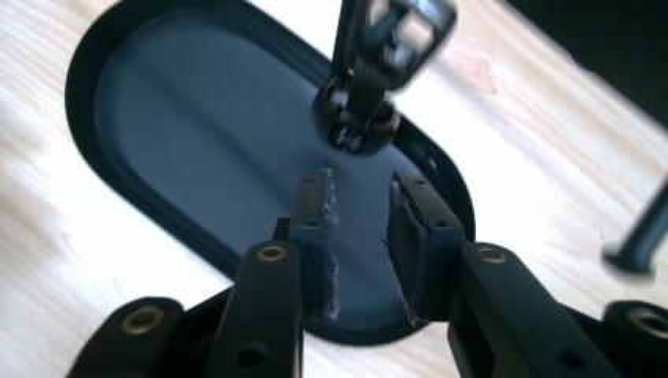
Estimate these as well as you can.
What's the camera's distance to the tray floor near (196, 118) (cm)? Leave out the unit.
24.9
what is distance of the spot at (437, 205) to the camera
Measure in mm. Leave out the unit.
83
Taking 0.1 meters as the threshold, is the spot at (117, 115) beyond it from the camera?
yep
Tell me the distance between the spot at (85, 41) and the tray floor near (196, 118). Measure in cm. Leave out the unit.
8.0
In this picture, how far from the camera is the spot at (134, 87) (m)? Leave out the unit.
0.247
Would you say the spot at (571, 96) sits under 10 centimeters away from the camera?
nope
